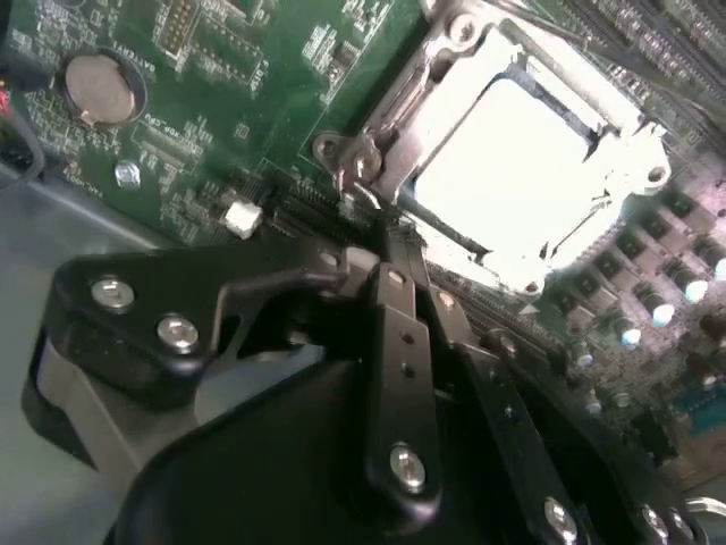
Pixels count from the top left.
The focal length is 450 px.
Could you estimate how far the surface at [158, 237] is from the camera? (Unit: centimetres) It's about 16.5 cm away.
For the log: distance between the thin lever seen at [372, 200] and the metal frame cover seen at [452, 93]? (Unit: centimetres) The distance is about 4.2 cm.
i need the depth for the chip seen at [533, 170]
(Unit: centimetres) Somewhere near 14.2 cm.
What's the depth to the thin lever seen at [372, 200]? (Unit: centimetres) Estimated at 15.3 cm.
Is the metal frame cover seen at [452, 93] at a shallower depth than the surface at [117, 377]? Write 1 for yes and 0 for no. 0
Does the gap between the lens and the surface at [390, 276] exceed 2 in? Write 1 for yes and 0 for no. 1
